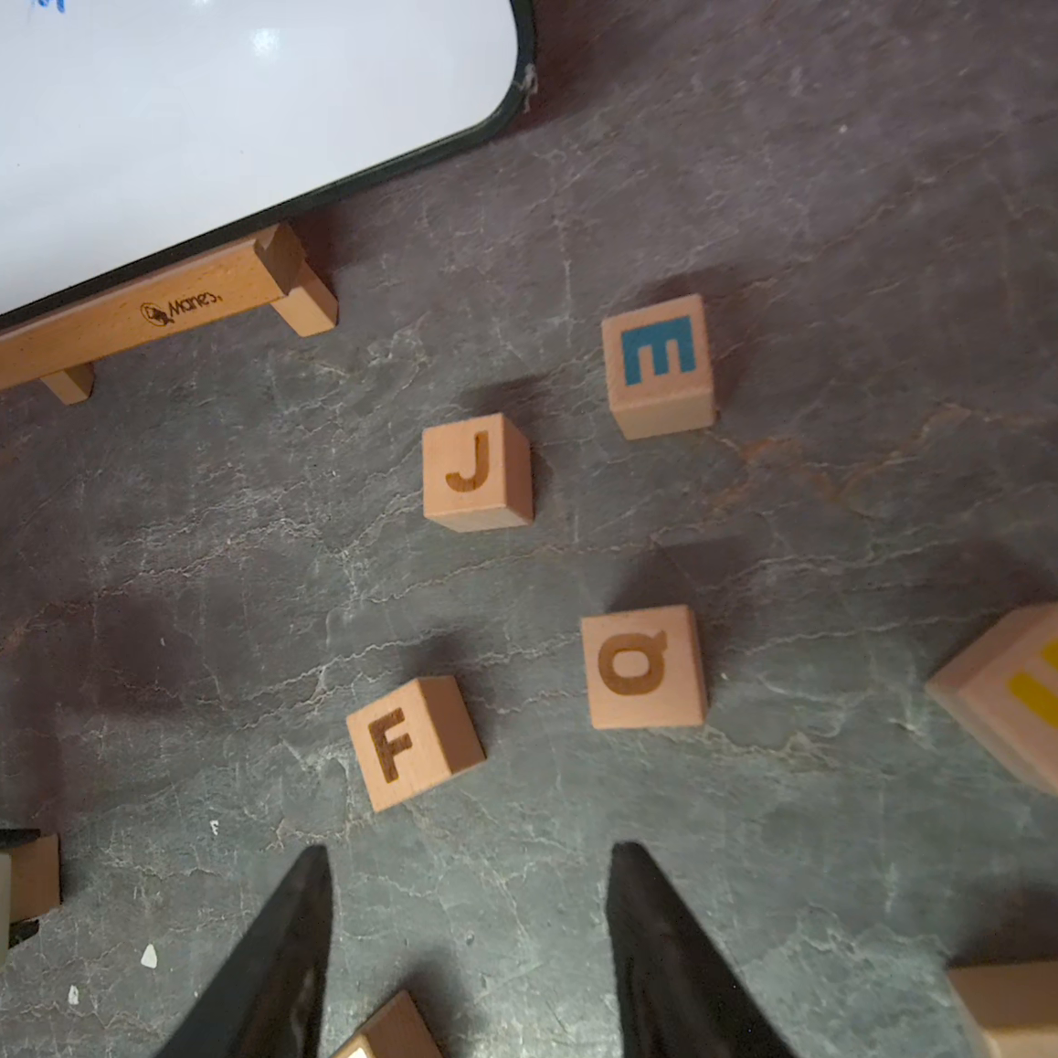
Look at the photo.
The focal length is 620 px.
[request] left or right: which way does the wooden stand seen at (257,271) go to reach the lettered cube seen at (640,649)?
A. left
B. right
[reply] B
[request] Is the lettered cube seen at (640,649) narrow enough for the jaws at an opening of 0.01 m?
A. No
B. Yes
[reply] A
[request] With respect to the wooden stand seen at (257,271), does the lettered cube seen at (640,649) appear down or up in the frame?
A. up
B. down
[reply] B
